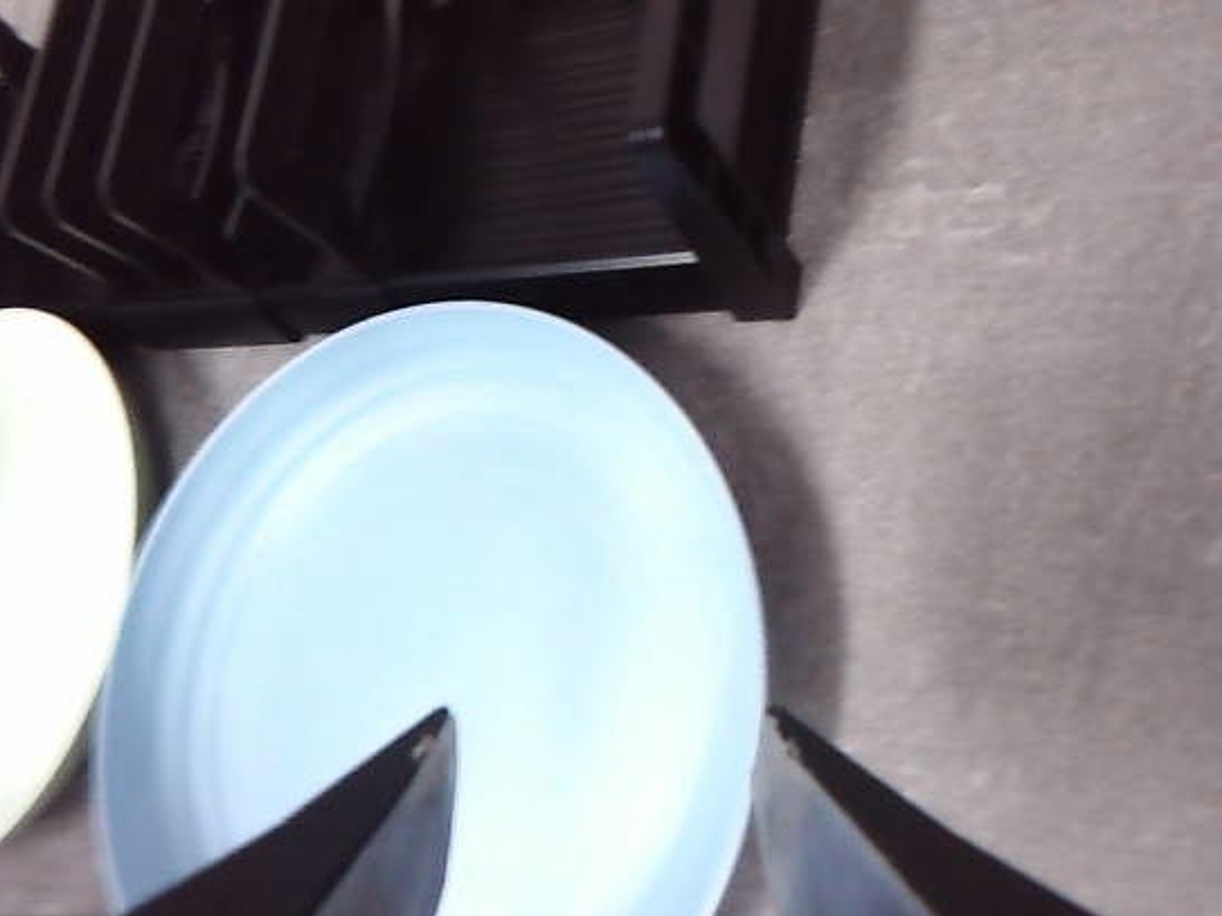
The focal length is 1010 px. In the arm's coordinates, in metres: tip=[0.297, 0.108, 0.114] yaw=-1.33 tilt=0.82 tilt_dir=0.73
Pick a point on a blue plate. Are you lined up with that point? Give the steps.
Blue plate: at (460, 512)
Where the gripper would land if lowered straight down: (819, 798)
Offset right in the picture ≈ -0.098 m
Offset up in the picture ≈ 0.081 m
Picture right, in the arm's axes = (cos(yaw), sin(yaw)) = (cos(-1.33), sin(-1.33)) = (0.238, -0.971)
Picture up, in the arm's axes = (-sin(yaw), cos(yaw)) = (0.971, 0.238)
Move = offset right × picture right + offset up × picture up = -0.098 × (0.238, -0.971) + 0.081 × (0.971, 0.238) = (0.055, 0.114) m
New position = tip + move = (0.297, 0.108) + (0.055, 0.114) = (0.352, 0.222) m
Distance to move = √(0.055² + 0.114²) = 0.127 m
Lined up (within 0.02 m)? 0.127 ≥ 0.02, so no
